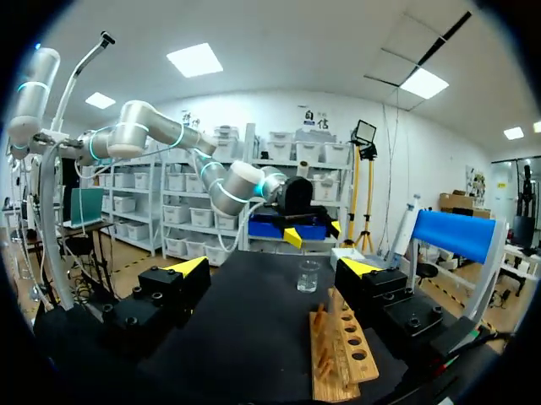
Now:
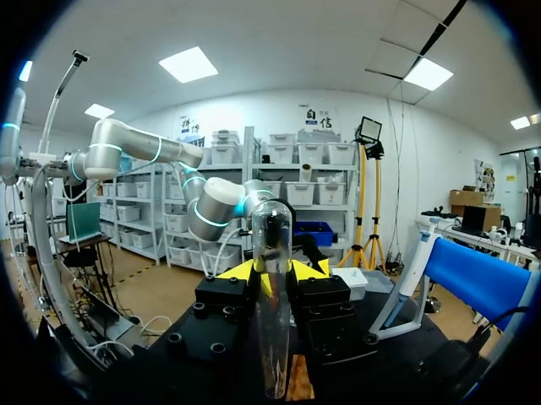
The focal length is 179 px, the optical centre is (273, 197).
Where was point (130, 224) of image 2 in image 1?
[126, 215]
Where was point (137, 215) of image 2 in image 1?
[133, 206]
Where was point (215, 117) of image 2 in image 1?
[216, 113]
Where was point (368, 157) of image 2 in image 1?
[362, 158]
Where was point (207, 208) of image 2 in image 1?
[233, 186]
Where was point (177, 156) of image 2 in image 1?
[195, 143]
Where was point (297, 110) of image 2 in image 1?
[296, 111]
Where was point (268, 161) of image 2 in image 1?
[266, 157]
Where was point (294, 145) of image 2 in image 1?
[292, 143]
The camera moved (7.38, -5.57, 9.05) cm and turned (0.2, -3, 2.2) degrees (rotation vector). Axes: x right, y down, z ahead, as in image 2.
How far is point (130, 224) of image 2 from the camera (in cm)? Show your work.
In image 1: (126, 215)
Lens distortion: too large to triangulate
Depth ≈ 217.7 cm
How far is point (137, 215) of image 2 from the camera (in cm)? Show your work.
In image 1: (133, 206)
Lens distortion: too large to triangulate
Depth ≈ 247.6 cm
